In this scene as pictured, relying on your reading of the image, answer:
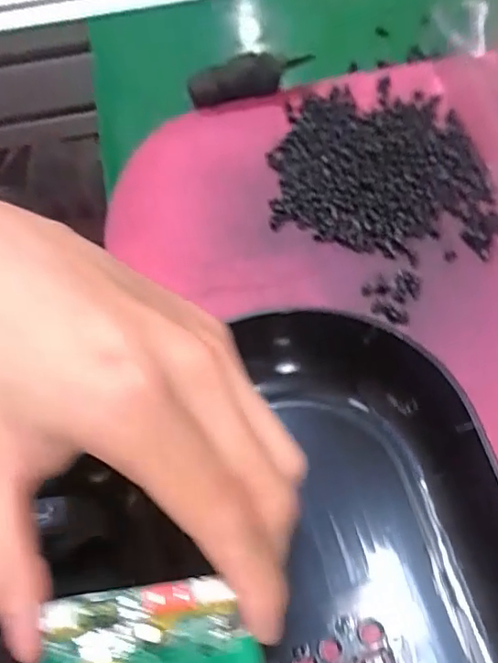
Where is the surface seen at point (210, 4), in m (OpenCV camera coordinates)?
(-0.021, -0.193, 0.442)

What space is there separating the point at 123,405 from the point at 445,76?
0.304m

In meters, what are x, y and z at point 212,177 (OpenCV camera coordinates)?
(-0.017, -0.074, 0.350)

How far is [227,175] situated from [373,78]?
0.101 metres

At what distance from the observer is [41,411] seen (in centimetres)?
15.4

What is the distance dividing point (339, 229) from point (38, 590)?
22.3 centimetres

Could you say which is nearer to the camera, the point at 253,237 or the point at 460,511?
the point at 460,511

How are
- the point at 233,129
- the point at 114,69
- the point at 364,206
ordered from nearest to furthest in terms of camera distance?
the point at 364,206
the point at 233,129
the point at 114,69

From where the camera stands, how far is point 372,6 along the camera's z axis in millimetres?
412

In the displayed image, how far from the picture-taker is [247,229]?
12.92 inches

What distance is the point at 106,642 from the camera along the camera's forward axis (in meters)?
0.151

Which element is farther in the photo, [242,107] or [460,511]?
[242,107]

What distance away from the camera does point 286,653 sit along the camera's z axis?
0.204m

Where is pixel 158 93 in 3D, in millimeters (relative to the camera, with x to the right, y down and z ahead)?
(-61, -156, 485)

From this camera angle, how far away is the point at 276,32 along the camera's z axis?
439 mm

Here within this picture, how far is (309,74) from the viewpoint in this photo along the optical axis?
1.245ft

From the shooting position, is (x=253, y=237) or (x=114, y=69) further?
(x=114, y=69)

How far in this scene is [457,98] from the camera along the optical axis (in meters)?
0.356

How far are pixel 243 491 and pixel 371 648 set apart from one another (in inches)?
3.93

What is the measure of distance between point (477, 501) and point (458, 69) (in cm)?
25.0

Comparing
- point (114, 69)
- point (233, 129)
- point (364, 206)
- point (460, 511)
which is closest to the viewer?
point (460, 511)

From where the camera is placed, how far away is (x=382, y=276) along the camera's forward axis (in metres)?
0.299

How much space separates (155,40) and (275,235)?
0.659 feet
